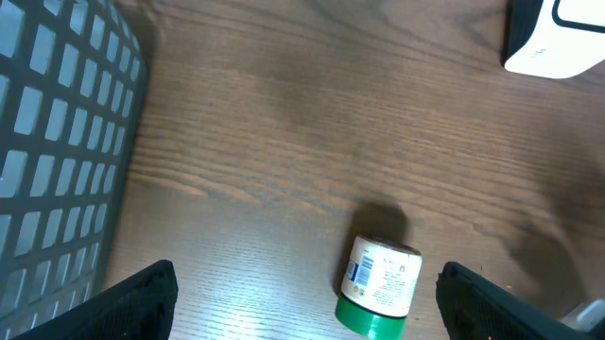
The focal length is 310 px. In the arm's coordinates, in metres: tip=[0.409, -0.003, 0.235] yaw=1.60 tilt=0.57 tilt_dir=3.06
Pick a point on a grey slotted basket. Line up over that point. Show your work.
Grey slotted basket: pixel (74, 71)
Where the gripper would land: (288, 224)
Offset right in the image ≈ -0.146 m
Offset up in the image ≈ 0.110 m
Image right, in the arm's axes = (cos(yaw), sin(yaw)) = (cos(1.60), sin(1.60)) = (-0.029, 1.000)
Image up, in the arm's axes = (-sin(yaw), cos(yaw)) = (-1.000, -0.029)
Move = offset right · image right + offset up · image up = -0.146 · (-0.029, 1.000) + 0.110 · (-1.000, -0.029) = (-0.106, -0.149) m
Goal = tip + move = (0.409, -0.003) + (-0.106, -0.149) = (0.303, -0.152) m
Length of the move = √((-0.106)² + (-0.149)²) = 0.183 m
Lined up already (within 0.02 m)? 0.183 ≥ 0.02, so no
